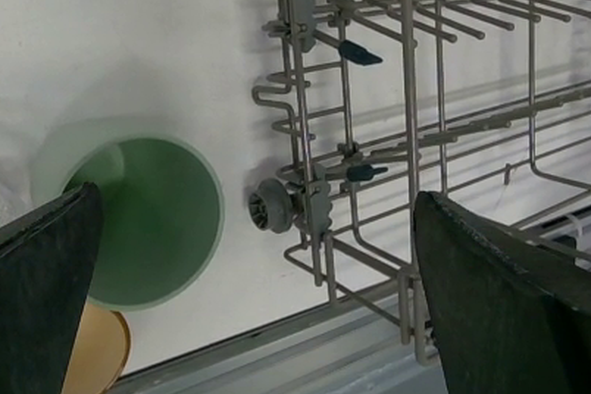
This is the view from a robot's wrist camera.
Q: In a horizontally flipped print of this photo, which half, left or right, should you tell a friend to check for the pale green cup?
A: right
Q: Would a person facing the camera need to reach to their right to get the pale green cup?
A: yes
